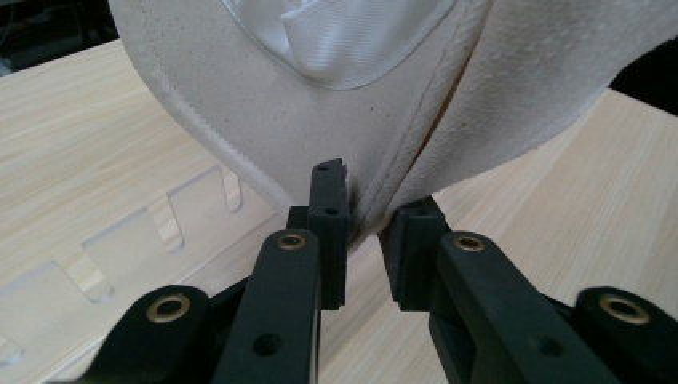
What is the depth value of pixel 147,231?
Pixel 147,231 sits 0.163 meters from the camera.
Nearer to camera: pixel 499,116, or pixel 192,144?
In the depth comparison of pixel 499,116 and pixel 192,144, the closer one is pixel 499,116.
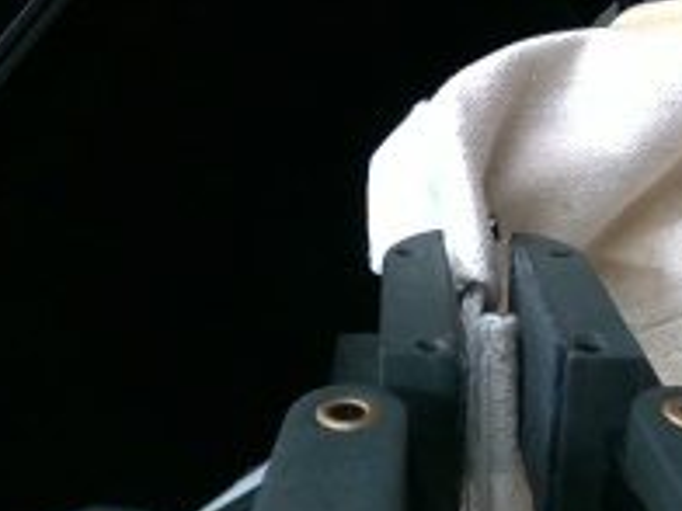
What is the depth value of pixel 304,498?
Pixel 304,498 sits 0.063 meters from the camera.
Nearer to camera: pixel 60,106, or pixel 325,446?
In the depth comparison of pixel 60,106 and pixel 325,446, the closer one is pixel 325,446.
